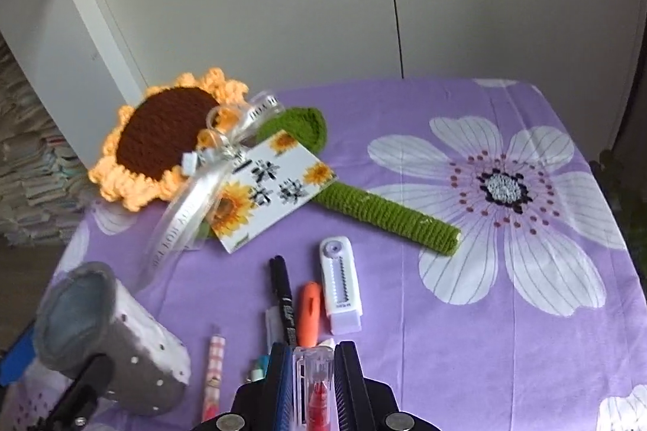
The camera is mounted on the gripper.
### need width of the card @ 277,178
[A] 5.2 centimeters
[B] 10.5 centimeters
B

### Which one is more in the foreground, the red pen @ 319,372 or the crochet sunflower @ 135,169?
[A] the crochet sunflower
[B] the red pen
B

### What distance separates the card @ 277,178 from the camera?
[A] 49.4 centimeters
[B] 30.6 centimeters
B

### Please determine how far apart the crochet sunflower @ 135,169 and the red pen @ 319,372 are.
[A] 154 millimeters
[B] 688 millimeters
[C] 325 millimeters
C

